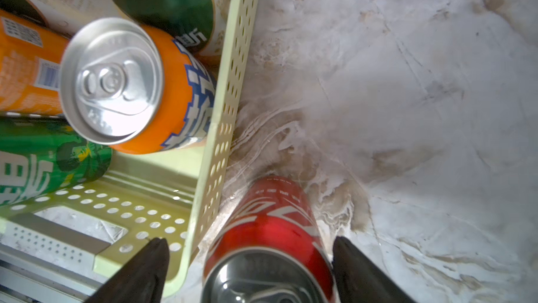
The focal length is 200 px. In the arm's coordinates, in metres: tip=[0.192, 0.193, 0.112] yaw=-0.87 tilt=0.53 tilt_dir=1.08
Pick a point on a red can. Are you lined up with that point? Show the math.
Red can: pixel (267, 271)
Spot straight below the gripper: (251, 247)
Offset right in the image ≈ 0.009 m
Offset up in the image ≈ -0.001 m
Image right, in the arm's axes = (cos(yaw), sin(yaw)) = (cos(-0.87), sin(-0.87)) = (0.645, -0.764)
Image up, in the arm's axes = (-sin(yaw), cos(yaw)) = (0.764, 0.645)
Move = offset right · image right + offset up · image up = 0.009 · (0.645, -0.764) + (-0.001) · (0.764, 0.645) = (0.005, -0.008) m
Target = tip + move = (0.192, 0.193) + (0.005, -0.008) = (0.197, 0.185) m
Length of the move = √(0.005² + (-0.008)²) = 0.009 m
Lined up (within 0.02 m)? 0.009 < 0.02, so yes
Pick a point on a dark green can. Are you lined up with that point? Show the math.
Dark green can: pixel (30, 159)
Spot straight below the gripper: (251, 247)
Offset right in the image ≈ -0.170 m
Offset up in the image ≈ 0.033 m
Image right, in the arm's axes = (cos(yaw), sin(yaw)) = (cos(-0.87), sin(-0.87)) = (0.645, -0.764)
Image up, in the arm's axes = (-sin(yaw), cos(yaw)) = (0.764, 0.645)
Move = offset right · image right + offset up · image up = -0.170 · (0.645, -0.764) + 0.033 · (0.764, 0.645) = (-0.084, 0.151) m
Target = tip + move = (0.192, 0.193) + (-0.084, 0.151) = (0.108, 0.344) m
Length of the move = √((-0.084)² + 0.151²) = 0.173 m
Lined up (within 0.02 m)? 0.173 ≥ 0.02, so no
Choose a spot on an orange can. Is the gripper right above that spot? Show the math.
Orange can: pixel (16, 51)
Spot straight below the gripper: (251, 247)
Offset right in the image ≈ -0.152 m
Offset up in the image ≈ 0.098 m
Image right, in the arm's axes = (cos(yaw), sin(yaw)) = (cos(-0.87), sin(-0.87)) = (0.645, -0.764)
Image up, in the arm's axes = (-sin(yaw), cos(yaw)) = (0.764, 0.645)
Move = offset right · image right + offset up · image up = -0.152 · (0.645, -0.764) + 0.098 · (0.764, 0.645) = (-0.023, 0.179) m
Target = tip + move = (0.192, 0.193) + (-0.023, 0.179) = (0.169, 0.372) m
Length of the move = √((-0.023)² + 0.179²) = 0.180 m
Lined up (within 0.02 m)? 0.180 ≥ 0.02, so no
